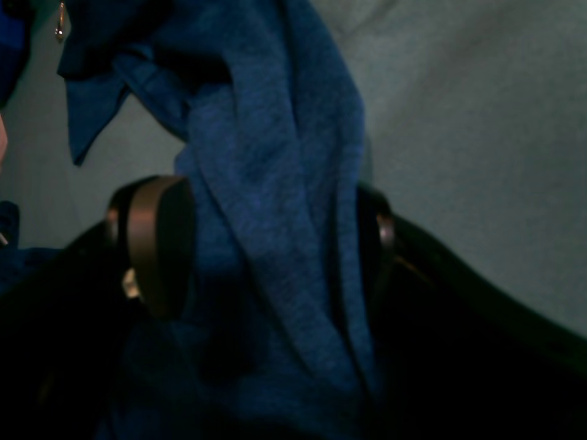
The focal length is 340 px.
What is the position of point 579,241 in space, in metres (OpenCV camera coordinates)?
(0.066, 0.005, 0.084)

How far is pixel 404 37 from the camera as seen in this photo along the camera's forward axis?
0.348ft

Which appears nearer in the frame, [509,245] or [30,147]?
[509,245]

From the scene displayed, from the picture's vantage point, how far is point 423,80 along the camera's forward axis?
0.338 feet

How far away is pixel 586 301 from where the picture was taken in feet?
0.272

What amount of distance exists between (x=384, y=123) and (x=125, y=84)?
0.532 feet

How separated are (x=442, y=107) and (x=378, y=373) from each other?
75 millimetres

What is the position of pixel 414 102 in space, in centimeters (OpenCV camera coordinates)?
(3.6, -3.5, 10.4)

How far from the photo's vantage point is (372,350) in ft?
0.281

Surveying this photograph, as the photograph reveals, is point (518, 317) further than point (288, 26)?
No

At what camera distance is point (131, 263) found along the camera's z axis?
7.6cm

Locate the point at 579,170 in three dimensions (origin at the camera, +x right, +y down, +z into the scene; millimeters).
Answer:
(66, -12, 84)

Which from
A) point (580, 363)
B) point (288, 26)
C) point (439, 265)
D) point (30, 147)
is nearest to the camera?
point (580, 363)

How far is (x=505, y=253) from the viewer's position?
0.091 m

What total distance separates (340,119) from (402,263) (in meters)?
0.055

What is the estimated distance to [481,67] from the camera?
0.095 m

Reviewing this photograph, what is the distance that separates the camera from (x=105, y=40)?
197 millimetres

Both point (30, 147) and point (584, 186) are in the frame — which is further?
point (30, 147)

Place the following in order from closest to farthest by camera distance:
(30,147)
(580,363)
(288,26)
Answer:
(580,363) < (288,26) < (30,147)

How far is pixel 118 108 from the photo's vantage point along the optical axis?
201mm
